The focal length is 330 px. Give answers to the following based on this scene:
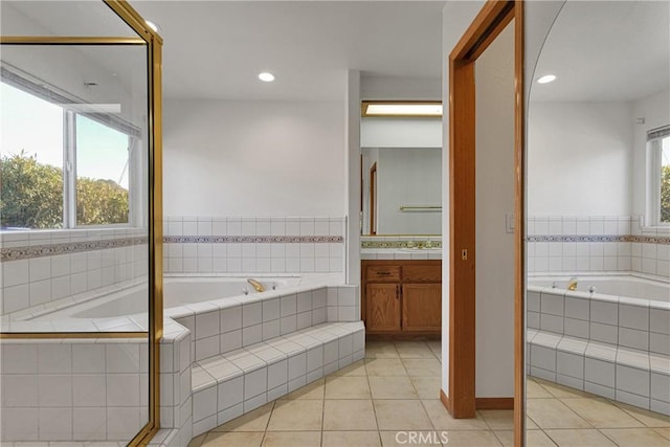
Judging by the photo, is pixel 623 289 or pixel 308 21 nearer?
pixel 623 289

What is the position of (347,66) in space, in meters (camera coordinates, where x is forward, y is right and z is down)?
(2.84, 0.10, -1.35)

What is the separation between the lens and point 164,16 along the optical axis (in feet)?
6.89

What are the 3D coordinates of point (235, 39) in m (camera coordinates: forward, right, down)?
(2.38, -0.72, -1.33)

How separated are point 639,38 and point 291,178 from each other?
3.15 meters

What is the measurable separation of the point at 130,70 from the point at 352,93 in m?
1.70

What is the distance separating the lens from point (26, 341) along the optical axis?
1.46m

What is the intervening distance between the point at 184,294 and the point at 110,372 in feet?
5.94

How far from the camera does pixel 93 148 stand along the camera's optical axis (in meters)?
1.93

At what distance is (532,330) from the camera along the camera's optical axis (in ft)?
3.87

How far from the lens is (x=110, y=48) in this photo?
5.87 ft

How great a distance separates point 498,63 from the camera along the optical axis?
194cm

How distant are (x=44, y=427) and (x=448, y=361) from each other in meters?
2.01

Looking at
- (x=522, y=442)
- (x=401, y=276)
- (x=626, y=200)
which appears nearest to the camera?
(x=626, y=200)

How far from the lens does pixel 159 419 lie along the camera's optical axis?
162 centimetres

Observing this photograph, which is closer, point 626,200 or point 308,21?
point 626,200

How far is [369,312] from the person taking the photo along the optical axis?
10.3 ft

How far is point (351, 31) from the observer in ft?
7.57

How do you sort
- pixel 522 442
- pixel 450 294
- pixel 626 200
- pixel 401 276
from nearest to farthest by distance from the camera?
pixel 626 200
pixel 522 442
pixel 450 294
pixel 401 276

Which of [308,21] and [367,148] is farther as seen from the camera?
[367,148]

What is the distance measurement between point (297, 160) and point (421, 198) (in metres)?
1.43

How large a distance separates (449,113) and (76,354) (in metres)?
2.30

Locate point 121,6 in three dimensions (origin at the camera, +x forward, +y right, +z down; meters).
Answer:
(1.52, -0.98, -0.99)
